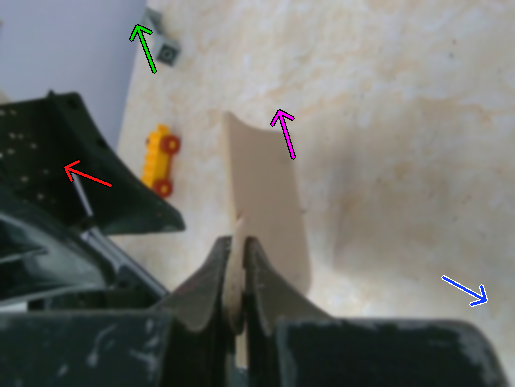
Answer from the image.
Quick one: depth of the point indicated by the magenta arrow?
35.8 cm.
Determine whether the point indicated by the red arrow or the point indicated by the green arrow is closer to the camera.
The point indicated by the red arrow.
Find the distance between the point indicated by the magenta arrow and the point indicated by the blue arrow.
23.9 cm.
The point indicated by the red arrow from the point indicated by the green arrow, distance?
60.5 cm.
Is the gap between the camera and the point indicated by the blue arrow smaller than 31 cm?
Yes.
